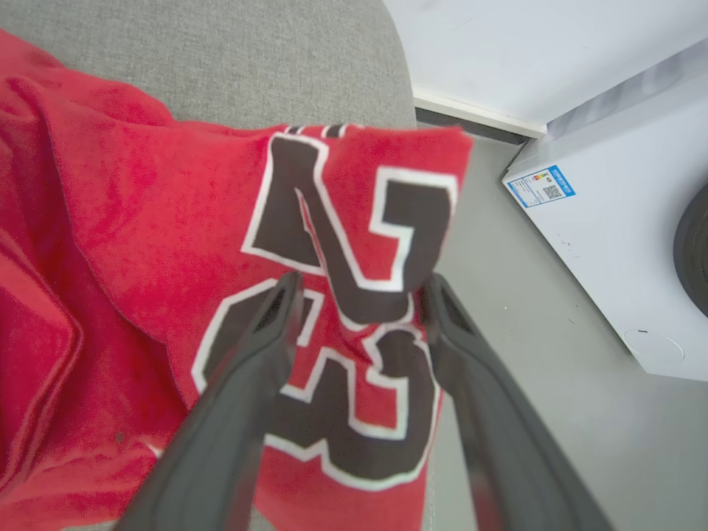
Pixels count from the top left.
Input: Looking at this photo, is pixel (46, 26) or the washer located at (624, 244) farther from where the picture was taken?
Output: washer located at (624, 244)
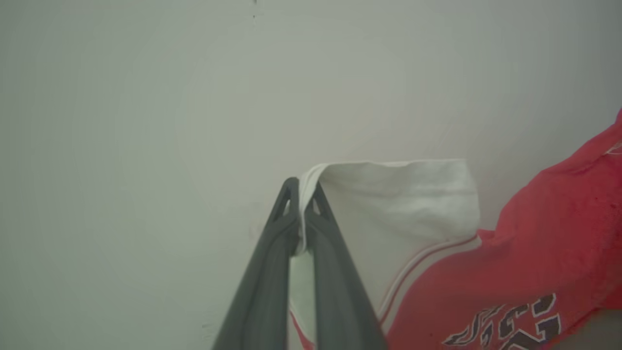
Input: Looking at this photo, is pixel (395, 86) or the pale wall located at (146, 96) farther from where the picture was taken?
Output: pixel (395, 86)
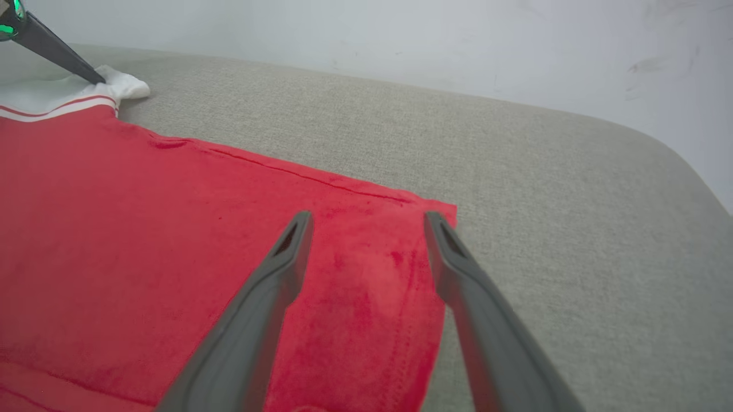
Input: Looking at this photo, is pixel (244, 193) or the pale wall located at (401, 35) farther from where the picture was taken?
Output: pale wall located at (401, 35)
